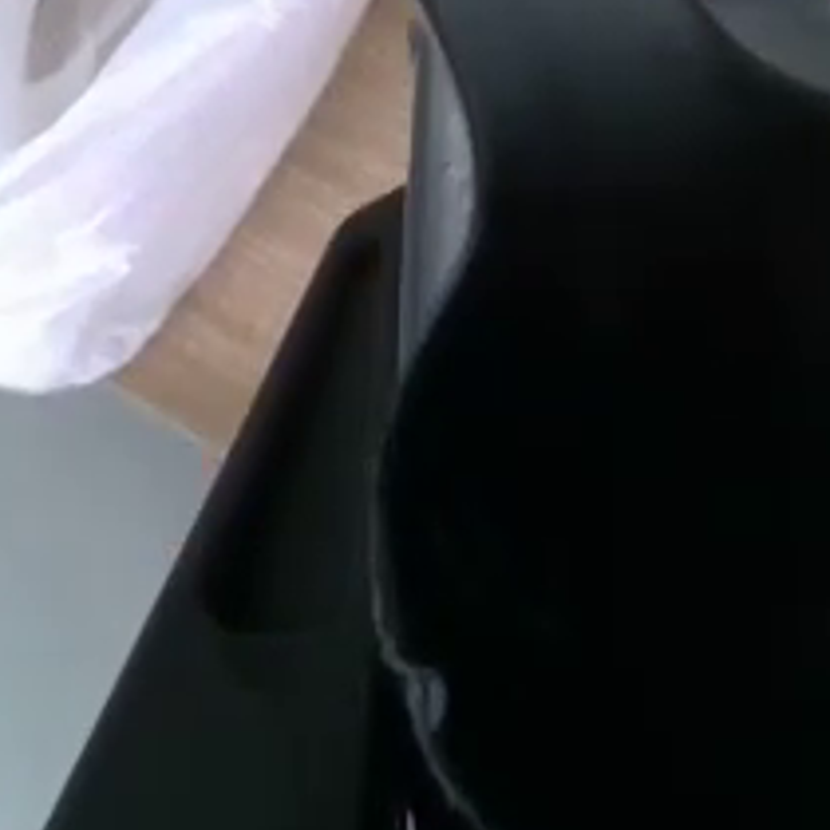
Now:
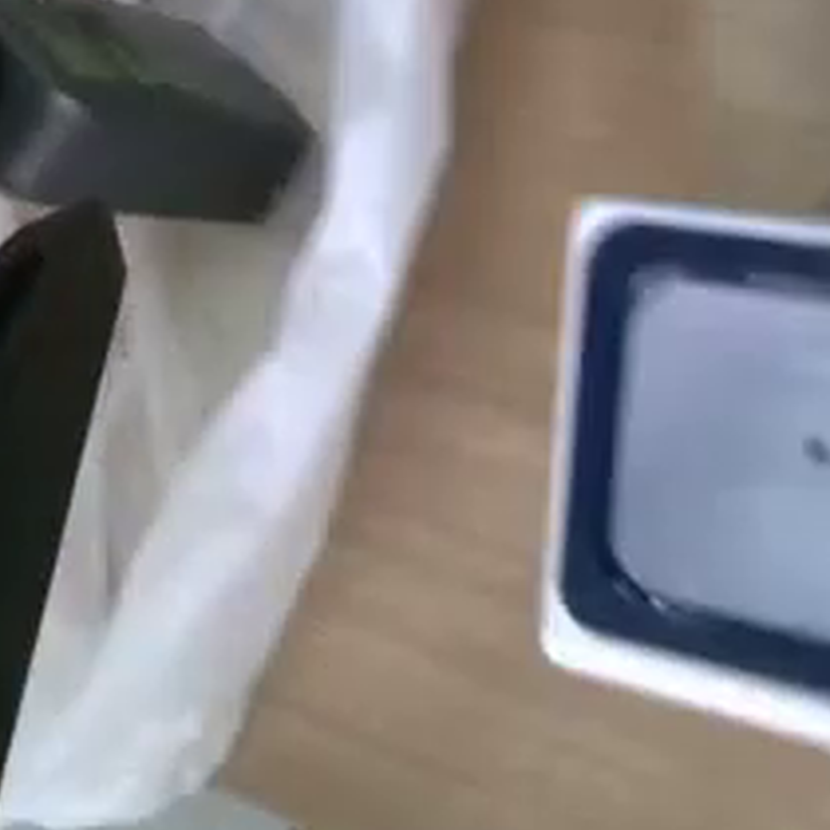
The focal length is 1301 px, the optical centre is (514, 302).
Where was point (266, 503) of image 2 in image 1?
[251, 70]
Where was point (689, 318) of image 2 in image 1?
out of view
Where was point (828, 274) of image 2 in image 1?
out of view
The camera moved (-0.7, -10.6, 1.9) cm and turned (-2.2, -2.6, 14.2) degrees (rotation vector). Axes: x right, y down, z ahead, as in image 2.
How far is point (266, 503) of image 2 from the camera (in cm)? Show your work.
Match in image 1: (251, 70)
Lens distortion: small
With the camera's turn undone = (251, 70) rotated by (2.2, 2.6, -14.2) degrees = (255, 85)
Parallax in y = 85 - 503 = -418 px
Pixels from centre = 85 - 302 = -217 px
Depth = (focal length * move down - pixels from centre * move ahead) / parallax = (1301 * (-10.6) - (-217) * 1.9) / (-418) = (-13790.6 - (-412.3)) / (-418) = -13378.3 / (-418) = 32.0 cm
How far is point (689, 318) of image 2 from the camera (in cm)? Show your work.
Match in image 1: out of view, so can't triangulate
Depth by eye: about 24.7 cm
